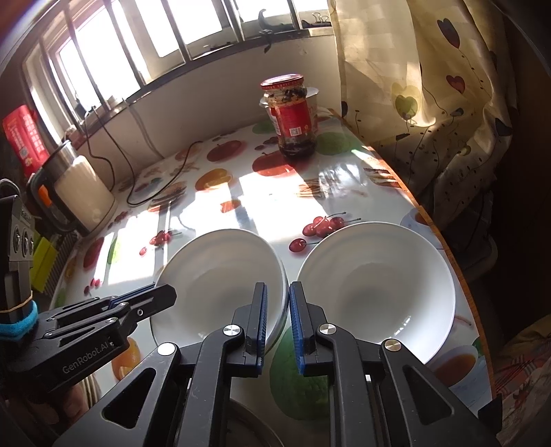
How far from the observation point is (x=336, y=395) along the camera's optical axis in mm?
46

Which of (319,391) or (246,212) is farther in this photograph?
(246,212)

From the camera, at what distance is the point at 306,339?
2.81 inches

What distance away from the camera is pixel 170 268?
15.9 centimetres

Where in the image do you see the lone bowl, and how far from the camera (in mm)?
[375,292], 153 mm

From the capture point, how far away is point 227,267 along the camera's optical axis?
0.548 feet

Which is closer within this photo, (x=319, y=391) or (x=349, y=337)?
(x=349, y=337)

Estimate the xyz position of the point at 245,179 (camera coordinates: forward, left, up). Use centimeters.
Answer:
(33.0, 4.7, 8.7)

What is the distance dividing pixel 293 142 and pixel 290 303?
268mm

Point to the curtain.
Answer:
[430,86]

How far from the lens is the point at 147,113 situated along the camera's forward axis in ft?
1.390

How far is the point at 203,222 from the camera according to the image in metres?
0.290

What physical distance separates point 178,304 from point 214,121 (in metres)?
0.488

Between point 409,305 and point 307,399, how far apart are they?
109mm

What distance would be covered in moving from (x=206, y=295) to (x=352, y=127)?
442 millimetres

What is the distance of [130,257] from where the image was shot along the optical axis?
290 millimetres

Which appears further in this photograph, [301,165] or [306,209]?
[301,165]

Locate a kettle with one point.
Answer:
(83, 196)

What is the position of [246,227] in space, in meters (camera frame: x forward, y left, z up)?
(0.263, 0.036, 0.008)

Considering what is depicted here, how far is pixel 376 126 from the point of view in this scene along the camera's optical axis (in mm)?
369
